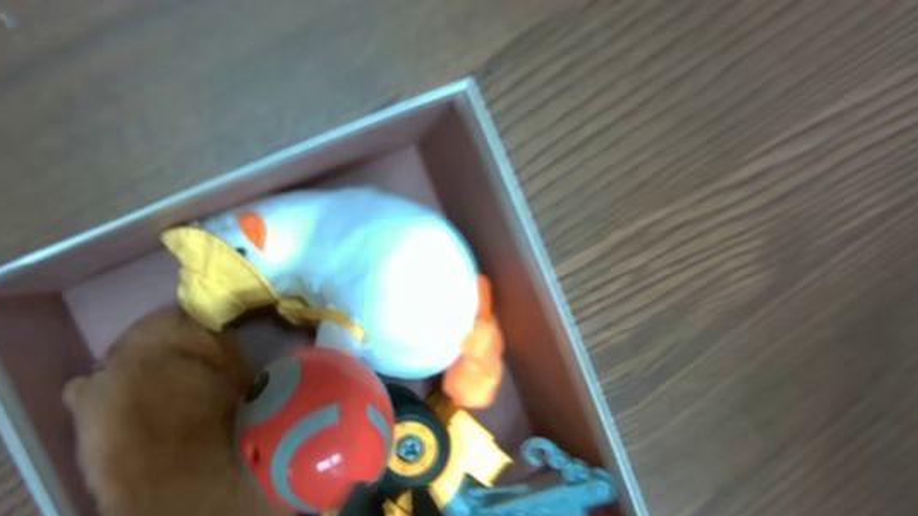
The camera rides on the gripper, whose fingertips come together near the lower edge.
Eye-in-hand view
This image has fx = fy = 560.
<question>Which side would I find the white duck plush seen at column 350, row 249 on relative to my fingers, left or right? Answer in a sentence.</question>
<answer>Aligning the TCP with the white duck plush seen at column 350, row 249 requires a shift to the left.</answer>
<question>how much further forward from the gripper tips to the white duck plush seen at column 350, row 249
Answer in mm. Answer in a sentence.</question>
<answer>Along the gripper's pointing direction, the white duck plush seen at column 350, row 249 lies ahead of the fingertips by 138 mm.</answer>
